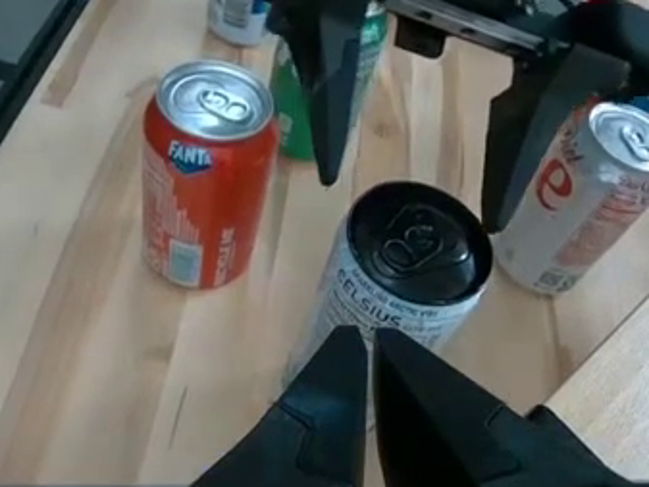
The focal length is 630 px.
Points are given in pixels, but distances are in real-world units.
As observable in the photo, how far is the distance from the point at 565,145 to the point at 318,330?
19.8cm

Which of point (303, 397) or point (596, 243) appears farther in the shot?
point (596, 243)

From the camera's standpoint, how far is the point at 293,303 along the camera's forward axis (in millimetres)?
379

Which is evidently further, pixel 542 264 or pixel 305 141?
pixel 305 141

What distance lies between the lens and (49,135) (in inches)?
16.29

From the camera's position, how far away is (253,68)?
50.1 cm

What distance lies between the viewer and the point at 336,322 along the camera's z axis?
0.23 meters

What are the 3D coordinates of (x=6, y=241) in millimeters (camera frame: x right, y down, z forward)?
(-183, -1, 359)

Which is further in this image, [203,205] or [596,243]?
[596,243]

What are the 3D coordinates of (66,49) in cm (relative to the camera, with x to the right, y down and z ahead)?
(-19.3, -14.5, 46.7)

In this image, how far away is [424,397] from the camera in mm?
78

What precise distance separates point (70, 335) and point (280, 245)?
0.447 ft

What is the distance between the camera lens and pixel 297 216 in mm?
419

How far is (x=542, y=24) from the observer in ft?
0.84

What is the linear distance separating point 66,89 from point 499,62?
1.251 ft

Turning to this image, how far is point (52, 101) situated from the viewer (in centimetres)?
43.2

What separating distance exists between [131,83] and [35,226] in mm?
143

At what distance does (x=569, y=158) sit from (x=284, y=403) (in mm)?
321

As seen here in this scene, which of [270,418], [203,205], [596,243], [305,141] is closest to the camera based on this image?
[270,418]

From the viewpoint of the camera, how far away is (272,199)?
0.42m

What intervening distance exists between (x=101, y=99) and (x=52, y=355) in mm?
200

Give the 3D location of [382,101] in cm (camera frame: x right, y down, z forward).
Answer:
(4.7, -11.6, 51.4)

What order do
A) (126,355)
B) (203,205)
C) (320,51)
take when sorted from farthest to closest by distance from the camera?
(126,355) → (203,205) → (320,51)
